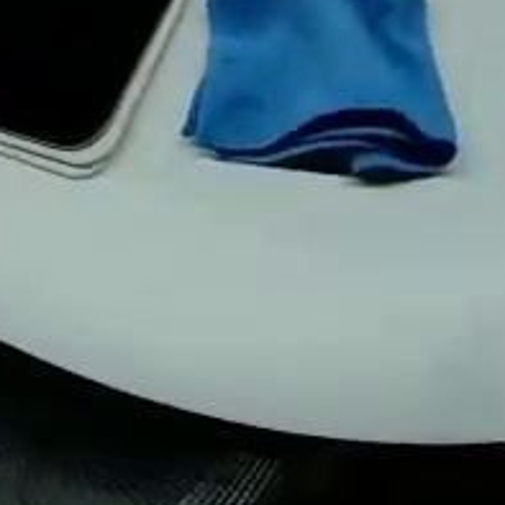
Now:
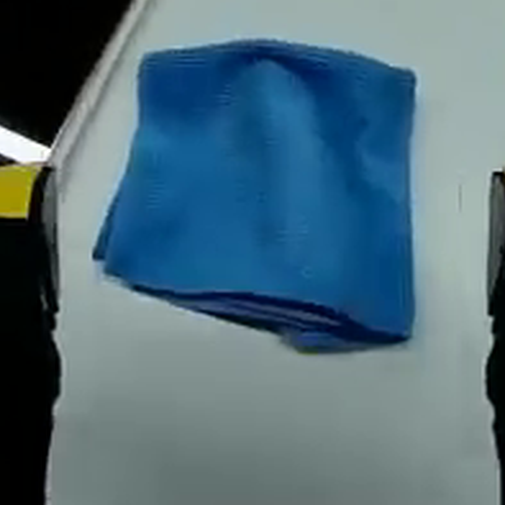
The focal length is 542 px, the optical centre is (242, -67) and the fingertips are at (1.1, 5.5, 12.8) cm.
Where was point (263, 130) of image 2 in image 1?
[313, 20]
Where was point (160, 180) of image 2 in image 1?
[234, 69]
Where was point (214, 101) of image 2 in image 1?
[271, 9]
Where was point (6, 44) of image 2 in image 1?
[82, 3]
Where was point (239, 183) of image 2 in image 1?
[299, 60]
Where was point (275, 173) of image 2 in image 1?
[327, 46]
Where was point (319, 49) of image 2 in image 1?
out of view
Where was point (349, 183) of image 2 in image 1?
[386, 45]
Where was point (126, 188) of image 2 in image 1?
[208, 78]
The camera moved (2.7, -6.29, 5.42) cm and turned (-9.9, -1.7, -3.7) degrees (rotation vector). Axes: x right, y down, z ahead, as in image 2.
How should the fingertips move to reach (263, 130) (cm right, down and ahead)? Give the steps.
In image 1: (313, 20)
Lens distortion: small
Without the rotation = (313, 20) rotated by (9.9, 1.7, 3.7) degrees = (326, -69)
Disparity in y = -69 - 130 = -199 px
Pixels from centre = -69 - (-67) = -2 px
Depth = (focal length * move down - pixels from centre * move ahead) / disparity = (542 * (-6.29) - (-2) * 5.42) / (-199) = (-3409.18 - (-10.84)) / (-199) = -3398.34 / (-199) = 17.1 cm
Right of the camera ~ 0.7 cm
Down from the camera ~ 6.5 cm
Offset = (right, down, depth) - fingertips = (0.7, 6.5, 17.1) - (1.1, 5.5, 12.8) = (-0.4, 1.0, 4.3) cm
Between the fingers? no
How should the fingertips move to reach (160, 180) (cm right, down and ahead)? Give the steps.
In image 1: (234, 69)
Lens distortion: too large to triangulate
Estimated depth ~ 16.2 cm
Right of the camera ~ -2.7 cm
Down from the camera ~ 8.1 cm
Offset = (right, down, depth) - fingertips = (-2.7, 8.1, 16.2) - (1.1, 5.5, 12.8) = (-3.8, 2.6, 3.4) cm
Between the fingers? no
